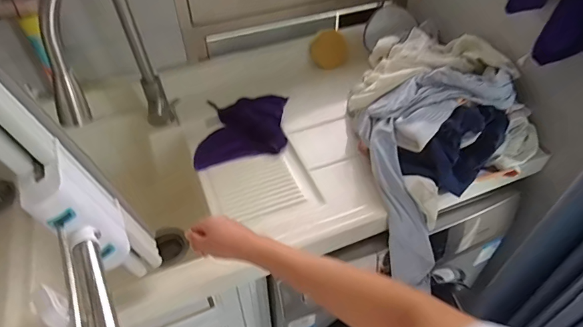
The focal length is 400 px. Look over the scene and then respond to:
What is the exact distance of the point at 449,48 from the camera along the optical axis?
38.68 inches

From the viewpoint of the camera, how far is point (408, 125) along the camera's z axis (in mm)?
803

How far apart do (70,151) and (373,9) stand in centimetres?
98.9

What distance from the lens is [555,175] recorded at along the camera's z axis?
97.0 centimetres

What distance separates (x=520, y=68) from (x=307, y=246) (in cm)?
59.4

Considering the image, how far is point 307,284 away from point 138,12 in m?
0.77

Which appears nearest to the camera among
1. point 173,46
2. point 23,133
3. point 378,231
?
point 23,133

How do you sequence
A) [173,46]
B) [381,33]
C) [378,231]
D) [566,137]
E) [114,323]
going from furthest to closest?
[381,33] → [173,46] → [566,137] → [378,231] → [114,323]

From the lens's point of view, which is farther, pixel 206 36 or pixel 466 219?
pixel 206 36

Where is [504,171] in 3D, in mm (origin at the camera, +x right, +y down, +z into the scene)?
(439, 17, 827)

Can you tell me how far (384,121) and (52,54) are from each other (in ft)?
1.97

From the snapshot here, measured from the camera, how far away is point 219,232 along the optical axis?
0.57 m

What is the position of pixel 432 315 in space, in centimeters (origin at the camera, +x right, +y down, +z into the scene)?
(13.7, 14.8, 38.9)

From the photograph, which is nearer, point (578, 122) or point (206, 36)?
point (578, 122)

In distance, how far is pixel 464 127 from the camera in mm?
790

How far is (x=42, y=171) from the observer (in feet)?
1.65

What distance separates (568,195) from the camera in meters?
0.69

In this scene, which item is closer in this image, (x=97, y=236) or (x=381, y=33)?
(x=97, y=236)

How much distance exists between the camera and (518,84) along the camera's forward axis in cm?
89.6

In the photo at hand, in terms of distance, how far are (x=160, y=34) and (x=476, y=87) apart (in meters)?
0.72

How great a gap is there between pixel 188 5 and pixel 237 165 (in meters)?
0.41

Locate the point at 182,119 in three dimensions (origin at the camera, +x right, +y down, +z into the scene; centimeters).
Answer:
(-27.1, -10.8, 101.2)

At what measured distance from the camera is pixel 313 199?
827mm
